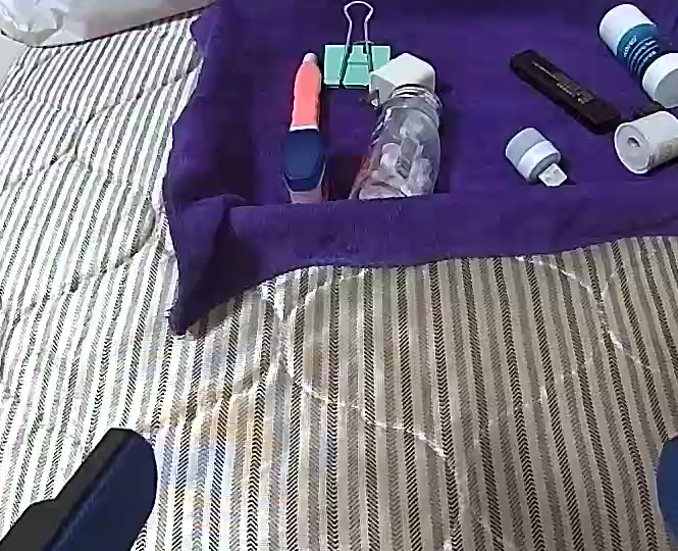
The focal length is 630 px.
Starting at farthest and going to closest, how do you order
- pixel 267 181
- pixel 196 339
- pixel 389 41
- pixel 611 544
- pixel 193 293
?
pixel 389 41
pixel 267 181
pixel 196 339
pixel 193 293
pixel 611 544

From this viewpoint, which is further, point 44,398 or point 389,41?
point 389,41

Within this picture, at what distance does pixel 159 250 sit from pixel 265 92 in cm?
12.5

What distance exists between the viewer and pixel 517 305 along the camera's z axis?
289mm

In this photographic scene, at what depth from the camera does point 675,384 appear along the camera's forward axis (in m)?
0.255

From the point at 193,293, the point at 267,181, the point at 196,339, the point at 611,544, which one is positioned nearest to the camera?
the point at 611,544

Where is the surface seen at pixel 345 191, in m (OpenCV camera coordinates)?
(0.003, -0.045, 0.331)

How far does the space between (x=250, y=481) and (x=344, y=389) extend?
58 mm

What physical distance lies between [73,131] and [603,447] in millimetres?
372

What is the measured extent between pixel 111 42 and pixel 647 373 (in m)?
0.440

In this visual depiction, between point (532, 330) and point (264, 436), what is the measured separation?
0.431 ft

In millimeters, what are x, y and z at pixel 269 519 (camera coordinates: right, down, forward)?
(-30, 98, 239)

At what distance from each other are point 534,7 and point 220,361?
1.056 ft

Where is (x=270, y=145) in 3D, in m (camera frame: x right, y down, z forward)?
(-0.040, -0.075, 0.357)

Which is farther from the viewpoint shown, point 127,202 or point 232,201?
point 127,202

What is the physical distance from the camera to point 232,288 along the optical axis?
0.302 m

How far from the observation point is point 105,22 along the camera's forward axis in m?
0.436

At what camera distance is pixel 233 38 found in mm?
387

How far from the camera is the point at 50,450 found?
10.39 inches

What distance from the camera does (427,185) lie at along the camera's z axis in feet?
1.007

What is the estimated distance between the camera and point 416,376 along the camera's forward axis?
27.3cm

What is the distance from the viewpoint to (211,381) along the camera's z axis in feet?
0.920
